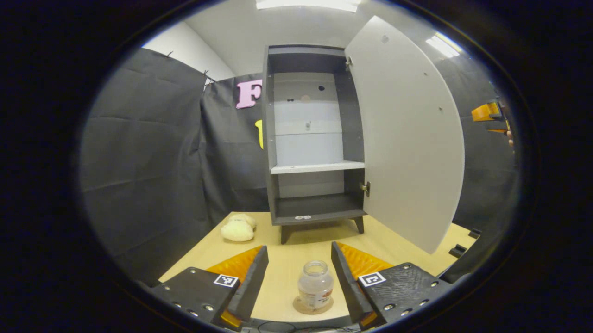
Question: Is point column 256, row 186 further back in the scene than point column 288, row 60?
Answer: yes

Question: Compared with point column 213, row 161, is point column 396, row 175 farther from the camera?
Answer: no

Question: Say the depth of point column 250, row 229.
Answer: around 0.569 meters

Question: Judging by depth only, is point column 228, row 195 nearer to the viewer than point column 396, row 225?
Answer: no

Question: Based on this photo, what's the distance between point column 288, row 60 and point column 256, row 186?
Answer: around 0.952 meters

